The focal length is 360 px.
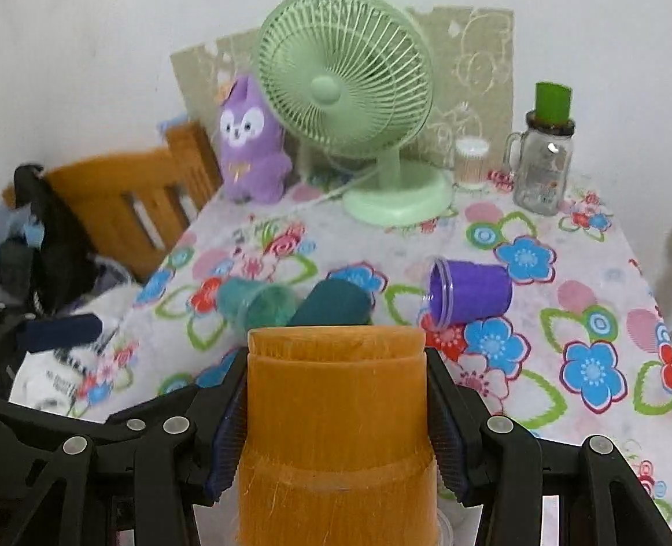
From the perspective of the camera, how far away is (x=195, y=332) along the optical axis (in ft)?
1.36

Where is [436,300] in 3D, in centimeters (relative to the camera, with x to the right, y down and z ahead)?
(10.7, 3.0, 37.1)

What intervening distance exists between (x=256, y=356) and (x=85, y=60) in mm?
855

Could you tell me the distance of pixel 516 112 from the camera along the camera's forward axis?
0.49m

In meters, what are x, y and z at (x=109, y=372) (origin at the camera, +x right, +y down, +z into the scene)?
(-0.294, 0.131, 0.383)

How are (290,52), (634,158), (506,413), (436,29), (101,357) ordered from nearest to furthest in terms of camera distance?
(506,413) < (290,52) < (101,357) < (436,29) < (634,158)

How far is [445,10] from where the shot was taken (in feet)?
1.34

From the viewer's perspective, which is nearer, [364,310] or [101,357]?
[364,310]

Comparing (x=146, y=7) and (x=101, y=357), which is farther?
(x=146, y=7)

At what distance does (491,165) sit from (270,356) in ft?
1.96

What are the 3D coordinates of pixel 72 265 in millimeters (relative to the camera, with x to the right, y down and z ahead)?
(-746, -18, 805)

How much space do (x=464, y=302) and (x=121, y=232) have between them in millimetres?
899

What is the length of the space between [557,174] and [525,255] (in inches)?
4.96

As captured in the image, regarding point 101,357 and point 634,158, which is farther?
point 634,158

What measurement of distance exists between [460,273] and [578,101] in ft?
1.40

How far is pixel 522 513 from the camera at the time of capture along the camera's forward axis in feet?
0.15

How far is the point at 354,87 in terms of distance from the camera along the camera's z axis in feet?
1.07

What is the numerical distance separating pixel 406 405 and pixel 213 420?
50 millimetres

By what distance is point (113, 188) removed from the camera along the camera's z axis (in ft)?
2.42

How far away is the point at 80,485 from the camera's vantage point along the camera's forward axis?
50mm

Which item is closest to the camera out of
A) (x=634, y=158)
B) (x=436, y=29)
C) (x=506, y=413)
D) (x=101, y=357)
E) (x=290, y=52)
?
(x=506, y=413)

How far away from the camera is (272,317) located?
0.35 m

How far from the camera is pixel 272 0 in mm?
442
